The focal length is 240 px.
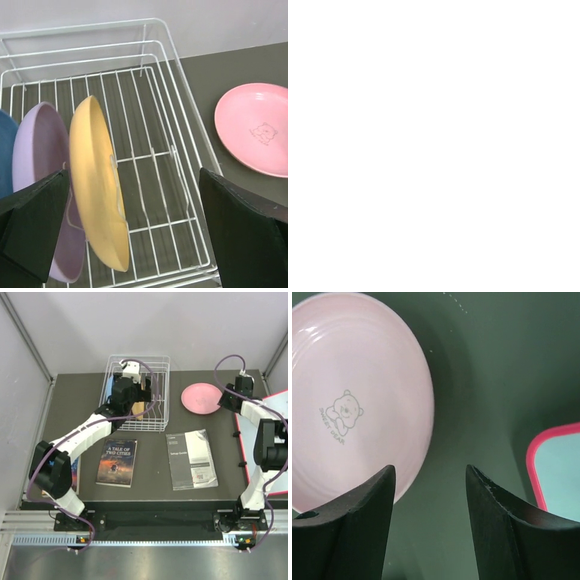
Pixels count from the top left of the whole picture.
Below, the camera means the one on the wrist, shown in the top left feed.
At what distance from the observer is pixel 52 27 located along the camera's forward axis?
1.232ft

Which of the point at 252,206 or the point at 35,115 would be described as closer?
the point at 252,206

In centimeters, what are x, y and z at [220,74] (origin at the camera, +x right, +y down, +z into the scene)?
(16.2, -14.8, 50.4)

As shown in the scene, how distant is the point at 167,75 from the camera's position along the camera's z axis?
0.490 metres

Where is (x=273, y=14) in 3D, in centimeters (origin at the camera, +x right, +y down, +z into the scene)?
(26.0, -26.2, 48.2)

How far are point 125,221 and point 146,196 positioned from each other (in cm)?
5.4

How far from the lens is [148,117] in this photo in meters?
0.440

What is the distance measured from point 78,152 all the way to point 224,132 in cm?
30.0

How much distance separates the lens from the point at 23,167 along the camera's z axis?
181 mm

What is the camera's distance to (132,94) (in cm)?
46.0

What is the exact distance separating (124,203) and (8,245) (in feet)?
0.974

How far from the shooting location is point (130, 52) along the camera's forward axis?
462 mm

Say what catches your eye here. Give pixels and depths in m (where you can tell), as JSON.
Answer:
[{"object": "lilac plate", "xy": [41, 150], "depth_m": 0.260}, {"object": "dish rack", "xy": [65, 29], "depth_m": 0.381}, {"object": "divider wires", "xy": [143, 158]}, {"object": "orange plate", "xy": [94, 180], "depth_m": 0.191}]

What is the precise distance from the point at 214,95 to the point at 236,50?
148mm

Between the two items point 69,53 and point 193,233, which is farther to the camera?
point 69,53

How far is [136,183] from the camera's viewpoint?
38.3 centimetres

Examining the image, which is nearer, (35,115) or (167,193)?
(35,115)

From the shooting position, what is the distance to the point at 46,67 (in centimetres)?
43.5
